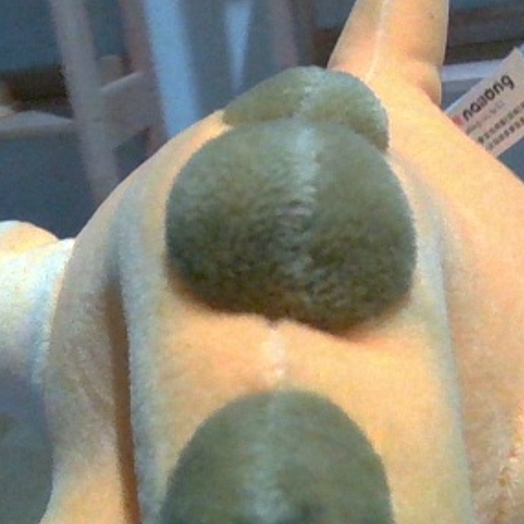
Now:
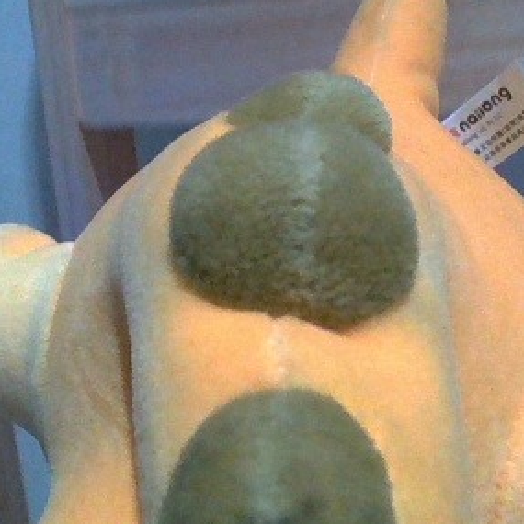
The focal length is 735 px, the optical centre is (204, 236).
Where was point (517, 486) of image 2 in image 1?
moved
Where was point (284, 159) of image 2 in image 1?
moved
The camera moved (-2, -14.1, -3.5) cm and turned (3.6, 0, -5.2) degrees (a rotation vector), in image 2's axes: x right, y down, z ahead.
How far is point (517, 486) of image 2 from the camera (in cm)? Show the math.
Match in image 1: it moved, so can't triangulate
Depth by eye ≈ 11.5 cm
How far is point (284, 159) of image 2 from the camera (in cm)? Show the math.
Match in image 1: it moved, so can't triangulate
Depth by eye ≈ 6.7 cm
